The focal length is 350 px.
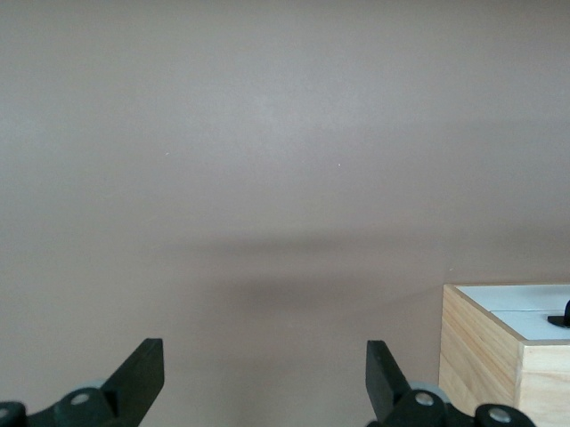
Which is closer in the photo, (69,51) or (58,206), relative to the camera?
(69,51)

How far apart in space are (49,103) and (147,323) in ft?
1.284

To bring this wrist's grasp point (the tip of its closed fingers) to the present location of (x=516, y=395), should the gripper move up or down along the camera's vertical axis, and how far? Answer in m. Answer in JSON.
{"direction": "down", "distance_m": 0.140}

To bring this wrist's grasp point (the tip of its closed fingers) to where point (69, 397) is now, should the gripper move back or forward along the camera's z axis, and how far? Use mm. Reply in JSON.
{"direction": "back", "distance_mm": 60}

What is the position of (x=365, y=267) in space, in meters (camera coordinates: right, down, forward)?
(0.130, 0.083, 0.575)

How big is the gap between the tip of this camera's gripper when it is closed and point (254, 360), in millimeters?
481

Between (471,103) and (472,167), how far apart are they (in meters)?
0.099

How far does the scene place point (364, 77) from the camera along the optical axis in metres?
0.529

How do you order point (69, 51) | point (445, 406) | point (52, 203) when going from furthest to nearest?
point (52, 203) → point (69, 51) → point (445, 406)

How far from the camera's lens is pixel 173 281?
1.915ft

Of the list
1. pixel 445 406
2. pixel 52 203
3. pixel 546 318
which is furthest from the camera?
pixel 52 203

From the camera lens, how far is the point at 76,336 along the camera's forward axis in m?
0.601

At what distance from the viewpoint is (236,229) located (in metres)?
0.568

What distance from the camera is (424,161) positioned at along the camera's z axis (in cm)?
54.8

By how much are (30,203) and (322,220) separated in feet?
1.584

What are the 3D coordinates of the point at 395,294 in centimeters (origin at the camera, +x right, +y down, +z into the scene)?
(18.3, 13.0, 58.2)

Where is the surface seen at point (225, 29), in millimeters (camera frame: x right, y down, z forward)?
(-94, -285, 521)

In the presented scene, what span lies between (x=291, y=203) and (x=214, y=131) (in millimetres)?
168

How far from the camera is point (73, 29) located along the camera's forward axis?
523 millimetres

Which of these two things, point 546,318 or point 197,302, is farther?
point 197,302

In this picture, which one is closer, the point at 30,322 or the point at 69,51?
the point at 69,51

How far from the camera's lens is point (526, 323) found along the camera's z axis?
0.424 metres

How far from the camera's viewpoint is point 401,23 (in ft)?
1.695

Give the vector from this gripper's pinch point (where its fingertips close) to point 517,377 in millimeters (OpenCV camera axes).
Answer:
(269, 119, 222)

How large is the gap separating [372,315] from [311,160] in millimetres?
282

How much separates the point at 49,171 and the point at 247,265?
14.04 inches

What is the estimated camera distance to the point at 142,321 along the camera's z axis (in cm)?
59.5
